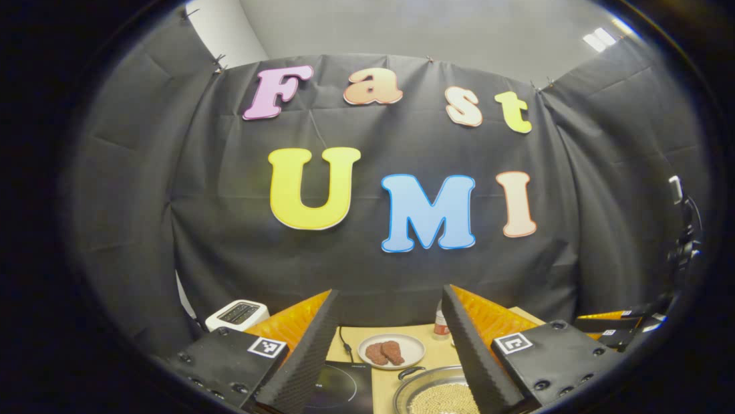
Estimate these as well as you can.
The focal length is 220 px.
the surface at column 305, row 52 / the surface at column 423, row 38 distance: 146.1 cm
distance from camera to the surface at column 341, row 244: 81.1 cm
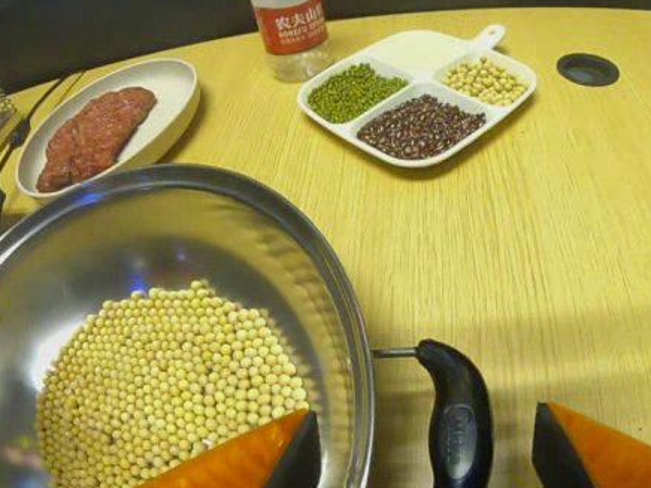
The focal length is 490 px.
the surface at column 411, row 103 / the steel pot at column 118, row 249 distance: 23.6 cm
distance from camera to the steel pot at column 118, row 249: 28.2 cm
